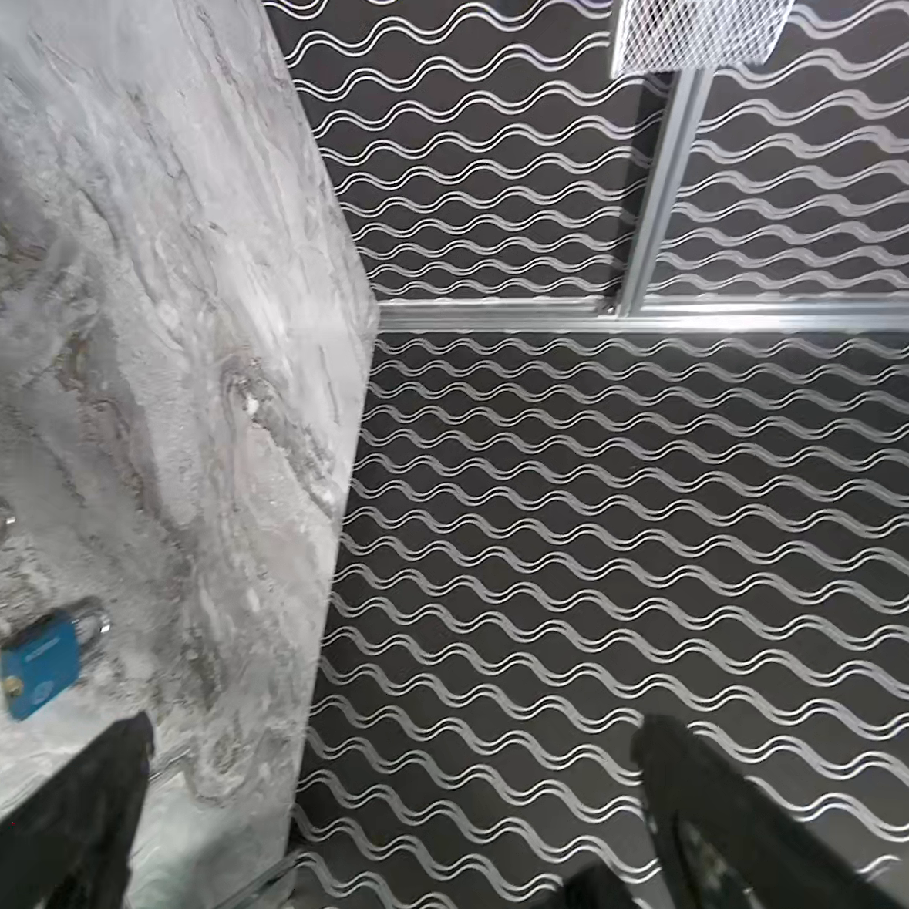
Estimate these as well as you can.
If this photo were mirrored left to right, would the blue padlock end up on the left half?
No
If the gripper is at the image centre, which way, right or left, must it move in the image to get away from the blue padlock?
Right
